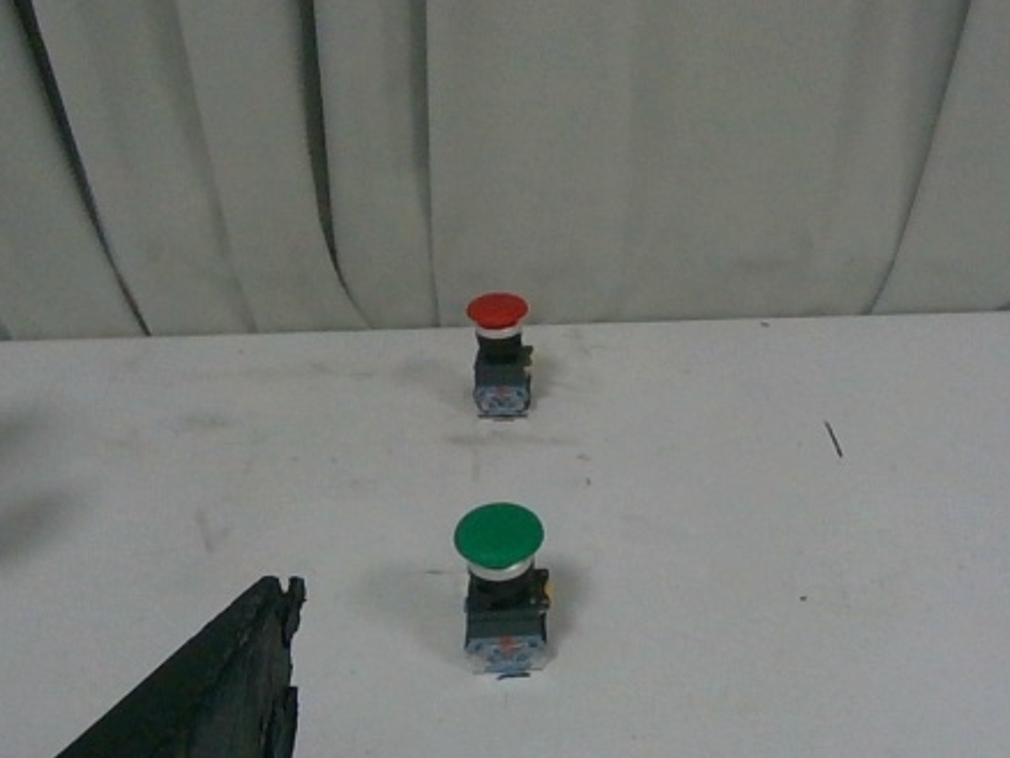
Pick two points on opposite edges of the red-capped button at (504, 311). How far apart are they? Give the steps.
True size ≈ 3.8 cm
Opposite edges: (466, 311), (526, 311)
Apparent size = 526 − 466 = 60 px
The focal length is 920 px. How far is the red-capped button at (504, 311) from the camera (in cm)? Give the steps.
Depth = focal length × true size ÷ apparent size = 920 × 3.8 ÷ 60 = 58.3 cm
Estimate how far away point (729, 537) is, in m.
0.499
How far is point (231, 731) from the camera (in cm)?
8.3
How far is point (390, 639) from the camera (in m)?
0.444
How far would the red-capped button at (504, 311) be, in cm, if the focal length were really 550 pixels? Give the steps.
Depth = focal length × true size ÷ apparent size = 550 × 3.8 ÷ 60 = 34.8 cm
